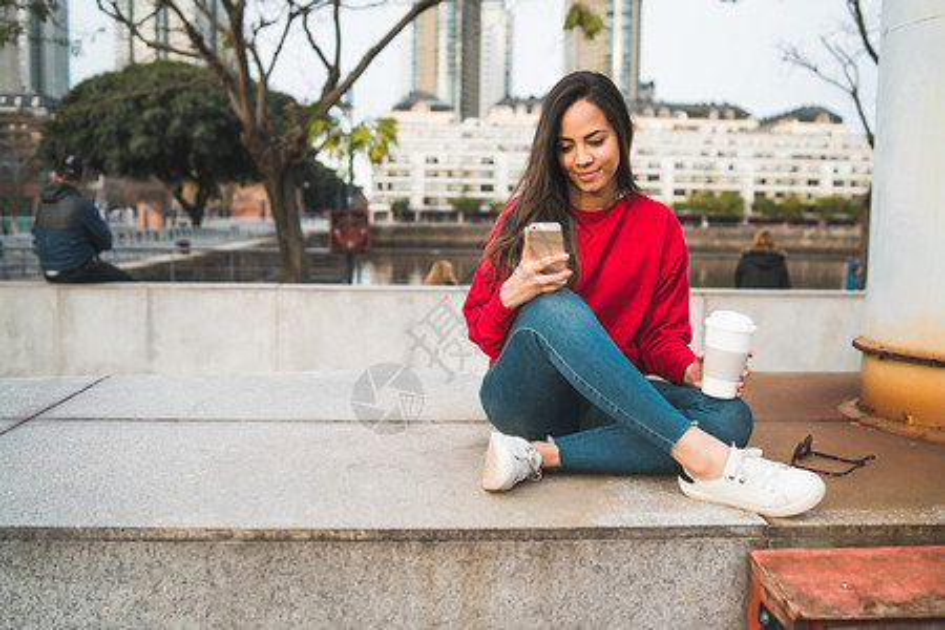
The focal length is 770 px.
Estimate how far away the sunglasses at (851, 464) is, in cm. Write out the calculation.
Edge pixels: (796, 444), (865, 466)
True size: about 20.9 cm
Size in the image = sqrt((865 - 796)^2 + (466 - 444)^2) = 72 px
Distance = focal length * true size / size in the image = 770 * 20.9 / 72 = 223.5 cm
